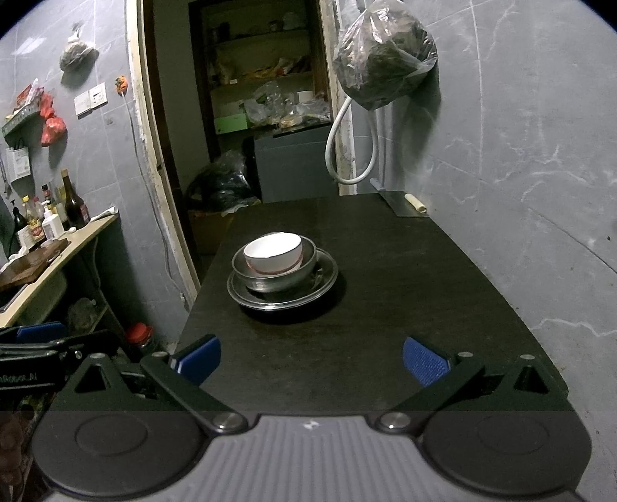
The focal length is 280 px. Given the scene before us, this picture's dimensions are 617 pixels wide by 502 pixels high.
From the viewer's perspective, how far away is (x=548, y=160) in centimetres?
23.4

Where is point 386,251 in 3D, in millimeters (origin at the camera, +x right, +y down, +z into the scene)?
(135, -28, 516)

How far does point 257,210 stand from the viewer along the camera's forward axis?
765 millimetres

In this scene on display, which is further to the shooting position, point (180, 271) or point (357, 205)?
point (180, 271)

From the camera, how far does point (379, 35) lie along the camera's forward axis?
1.319 ft

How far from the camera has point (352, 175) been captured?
1.03 meters

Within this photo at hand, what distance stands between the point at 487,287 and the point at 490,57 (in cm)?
36.0

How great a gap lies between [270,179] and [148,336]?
0.98 m

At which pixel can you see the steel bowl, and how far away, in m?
(270,280), 0.383 m

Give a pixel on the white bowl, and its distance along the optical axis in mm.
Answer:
[276, 252], 394 mm

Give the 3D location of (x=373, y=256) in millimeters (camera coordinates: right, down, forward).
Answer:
(108, -18, 506)

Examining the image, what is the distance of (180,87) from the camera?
1.60 meters

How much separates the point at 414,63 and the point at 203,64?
1.99 m

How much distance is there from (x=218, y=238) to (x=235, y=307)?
1.72 meters

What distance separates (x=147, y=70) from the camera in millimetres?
765

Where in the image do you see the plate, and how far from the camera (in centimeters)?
(324, 279), 41.5 centimeters

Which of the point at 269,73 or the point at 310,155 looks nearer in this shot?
the point at 310,155

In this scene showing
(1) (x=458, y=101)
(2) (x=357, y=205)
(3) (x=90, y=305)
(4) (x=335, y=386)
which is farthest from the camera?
(3) (x=90, y=305)

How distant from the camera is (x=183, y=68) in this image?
1.56 metres

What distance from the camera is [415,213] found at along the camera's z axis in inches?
25.66
